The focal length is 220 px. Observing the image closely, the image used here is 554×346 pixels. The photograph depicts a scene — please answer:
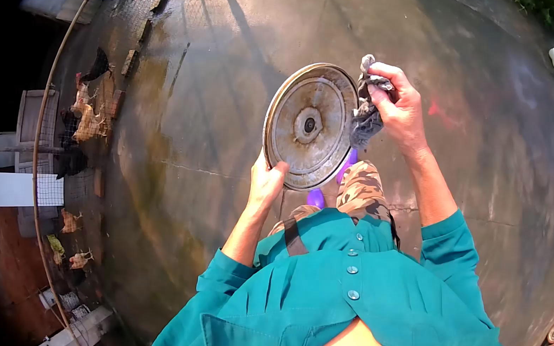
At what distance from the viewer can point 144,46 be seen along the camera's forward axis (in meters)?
1.379

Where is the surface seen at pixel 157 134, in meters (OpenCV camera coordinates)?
(-0.875, -0.284, 1.396)

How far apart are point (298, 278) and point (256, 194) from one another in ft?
0.522

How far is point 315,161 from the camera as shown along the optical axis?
48.1 centimetres

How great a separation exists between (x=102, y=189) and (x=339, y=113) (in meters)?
1.983

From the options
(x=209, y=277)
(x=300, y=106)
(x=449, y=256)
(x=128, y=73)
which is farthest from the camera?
(x=128, y=73)

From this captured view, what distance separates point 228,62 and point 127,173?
114.3 cm

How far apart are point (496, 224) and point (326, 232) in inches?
64.29

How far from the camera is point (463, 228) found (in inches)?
8.51

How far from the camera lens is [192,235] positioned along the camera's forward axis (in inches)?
53.45

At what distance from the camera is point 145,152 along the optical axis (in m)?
1.414

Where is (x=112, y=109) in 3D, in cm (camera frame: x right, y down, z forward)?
(-140.3, -54.8, 137.9)

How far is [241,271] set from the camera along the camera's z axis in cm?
33.9

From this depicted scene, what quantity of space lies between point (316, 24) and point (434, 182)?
4.326ft

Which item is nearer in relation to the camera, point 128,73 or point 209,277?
point 209,277

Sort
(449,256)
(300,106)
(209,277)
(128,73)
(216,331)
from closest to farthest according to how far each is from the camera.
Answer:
(216,331) < (449,256) < (209,277) < (300,106) < (128,73)

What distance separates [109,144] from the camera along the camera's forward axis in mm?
1445

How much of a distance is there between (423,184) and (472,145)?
4.211ft

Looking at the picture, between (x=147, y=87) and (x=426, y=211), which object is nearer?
(x=426, y=211)

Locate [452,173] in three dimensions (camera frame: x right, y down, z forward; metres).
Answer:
(1.112, -0.017, 1.051)

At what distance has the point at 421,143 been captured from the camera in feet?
0.772

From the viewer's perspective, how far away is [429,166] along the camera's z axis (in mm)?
236

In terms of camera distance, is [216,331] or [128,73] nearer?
[216,331]
